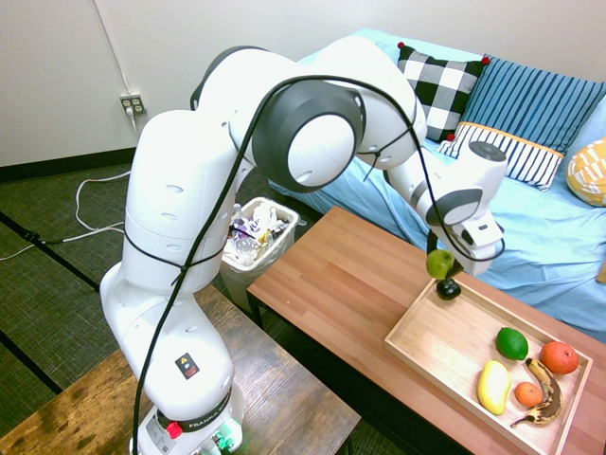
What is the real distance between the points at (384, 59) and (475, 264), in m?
0.485
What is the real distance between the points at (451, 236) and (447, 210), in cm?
18.6
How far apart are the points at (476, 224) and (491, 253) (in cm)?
6.6
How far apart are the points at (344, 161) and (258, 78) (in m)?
0.119
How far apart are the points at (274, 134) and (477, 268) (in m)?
0.578
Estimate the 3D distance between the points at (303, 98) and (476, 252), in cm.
54.2
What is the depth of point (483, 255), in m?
0.727
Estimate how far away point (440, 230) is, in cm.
83.3
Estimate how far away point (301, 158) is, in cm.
33.8
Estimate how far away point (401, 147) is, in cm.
47.4
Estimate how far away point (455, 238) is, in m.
0.790
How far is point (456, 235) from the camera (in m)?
0.785
